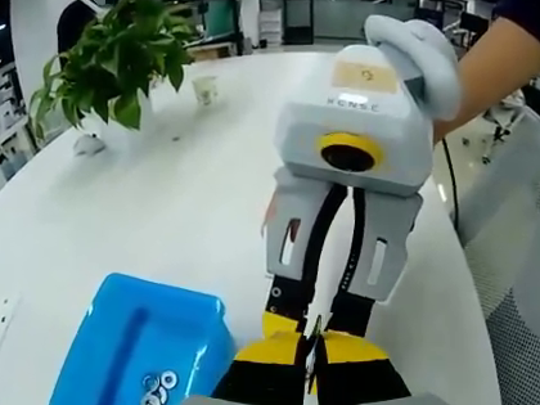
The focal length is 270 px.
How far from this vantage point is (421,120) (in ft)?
0.300

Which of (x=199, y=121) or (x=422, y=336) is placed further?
(x=199, y=121)

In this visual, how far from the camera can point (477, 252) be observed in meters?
0.244

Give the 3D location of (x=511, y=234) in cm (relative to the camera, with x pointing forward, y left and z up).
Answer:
(20.3, -25.5, -3.3)

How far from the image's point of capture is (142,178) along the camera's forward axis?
44.5 cm

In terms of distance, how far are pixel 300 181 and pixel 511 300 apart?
0.254 m

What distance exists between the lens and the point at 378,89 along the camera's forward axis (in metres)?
0.090

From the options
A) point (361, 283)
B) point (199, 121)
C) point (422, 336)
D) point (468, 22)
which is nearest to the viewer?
point (361, 283)

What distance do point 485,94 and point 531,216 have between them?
13.7 cm

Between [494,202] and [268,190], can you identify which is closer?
[494,202]

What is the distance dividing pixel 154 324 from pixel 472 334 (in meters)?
0.297

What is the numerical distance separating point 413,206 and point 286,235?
75mm

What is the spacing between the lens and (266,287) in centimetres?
25.2

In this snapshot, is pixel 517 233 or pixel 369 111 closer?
pixel 369 111

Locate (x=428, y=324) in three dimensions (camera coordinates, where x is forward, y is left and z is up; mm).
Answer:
(192, -138, -109)

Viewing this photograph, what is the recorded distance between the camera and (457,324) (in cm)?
18.3

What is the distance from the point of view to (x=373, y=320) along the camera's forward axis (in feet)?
0.680

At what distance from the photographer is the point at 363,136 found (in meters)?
0.093

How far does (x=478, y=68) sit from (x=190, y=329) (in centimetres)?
34.9

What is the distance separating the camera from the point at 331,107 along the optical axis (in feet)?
0.302

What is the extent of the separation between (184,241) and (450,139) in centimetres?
246.4

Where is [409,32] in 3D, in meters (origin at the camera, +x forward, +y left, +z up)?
(0.091, -0.058, 0.077)

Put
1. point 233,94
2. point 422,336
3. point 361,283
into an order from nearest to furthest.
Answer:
point 361,283 < point 422,336 < point 233,94
